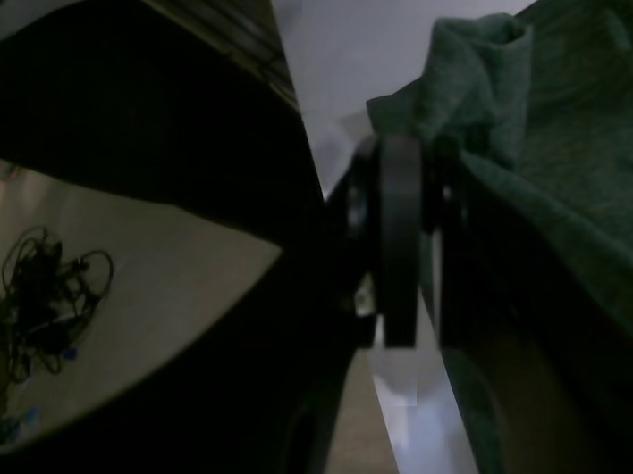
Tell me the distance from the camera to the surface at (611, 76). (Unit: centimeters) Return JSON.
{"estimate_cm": 23.0}

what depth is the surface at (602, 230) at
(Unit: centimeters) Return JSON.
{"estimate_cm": 21.5}

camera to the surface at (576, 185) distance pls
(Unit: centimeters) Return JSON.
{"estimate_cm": 23.1}

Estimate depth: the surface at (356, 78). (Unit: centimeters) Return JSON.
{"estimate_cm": 34.8}

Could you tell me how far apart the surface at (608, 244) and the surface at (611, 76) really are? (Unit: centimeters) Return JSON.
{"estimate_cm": 9.3}

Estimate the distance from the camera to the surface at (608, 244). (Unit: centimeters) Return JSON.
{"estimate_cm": 20.9}

